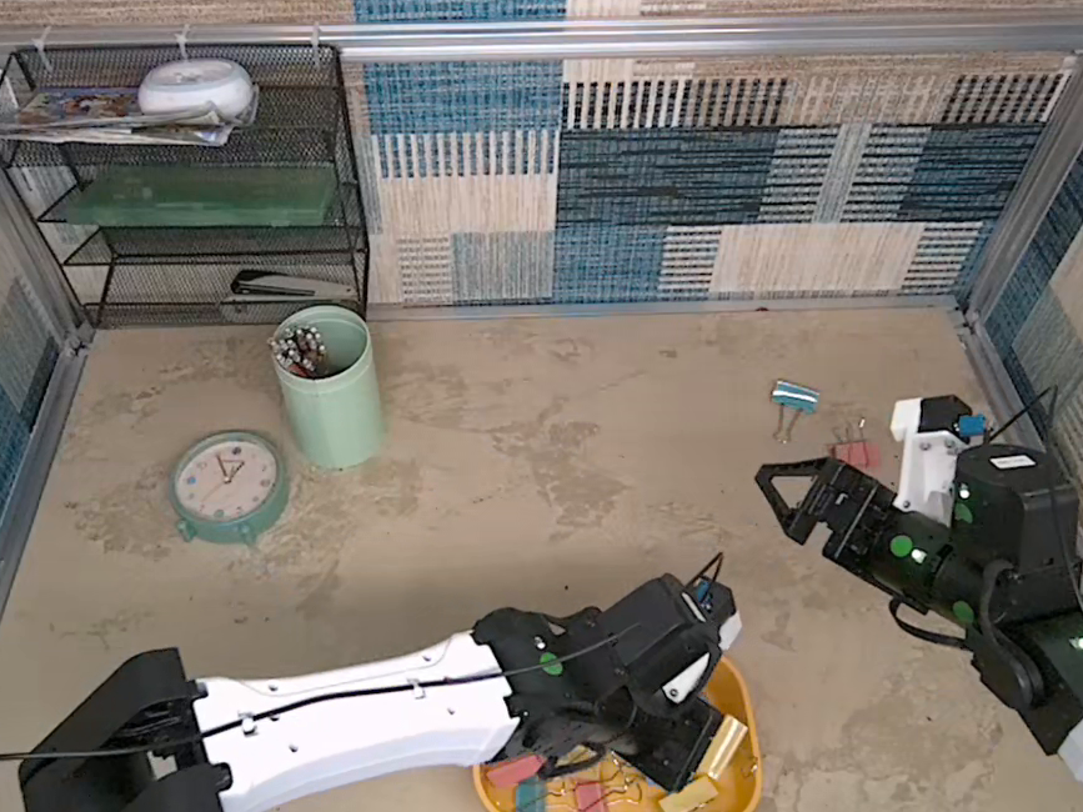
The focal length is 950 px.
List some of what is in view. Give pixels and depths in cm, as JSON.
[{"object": "magazines on shelf", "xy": [45, 113], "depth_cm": 92.7}, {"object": "black wire shelf rack", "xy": [174, 188], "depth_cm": 100.2}, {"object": "green pen cup", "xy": [324, 355], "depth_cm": 96.8}, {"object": "green round clock", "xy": [229, 486], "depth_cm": 103.0}, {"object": "white oval device", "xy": [185, 89], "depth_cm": 90.5}]
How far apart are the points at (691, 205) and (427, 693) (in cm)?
80.6
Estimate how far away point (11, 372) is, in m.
1.132
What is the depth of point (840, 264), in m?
1.233
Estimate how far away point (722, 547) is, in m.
1.010
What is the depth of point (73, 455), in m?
1.095
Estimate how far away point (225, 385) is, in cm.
116.3
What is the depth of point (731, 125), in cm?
107.2
